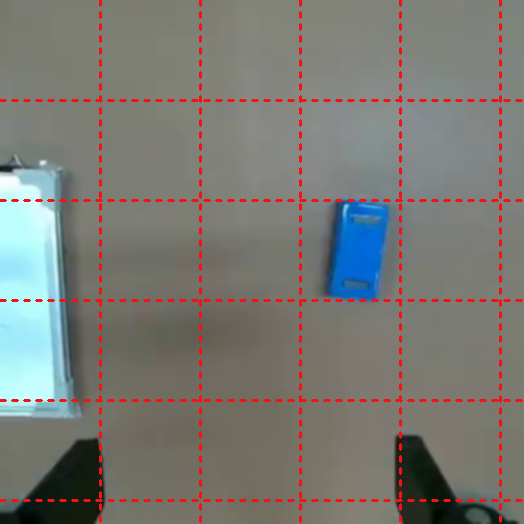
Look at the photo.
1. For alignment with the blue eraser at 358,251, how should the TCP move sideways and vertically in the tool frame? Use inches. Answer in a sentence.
The offset is 3.7 inches to the right and 1.0 inches up.
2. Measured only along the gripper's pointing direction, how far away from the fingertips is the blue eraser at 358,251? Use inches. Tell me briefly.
About 15.6 inches, forward only.
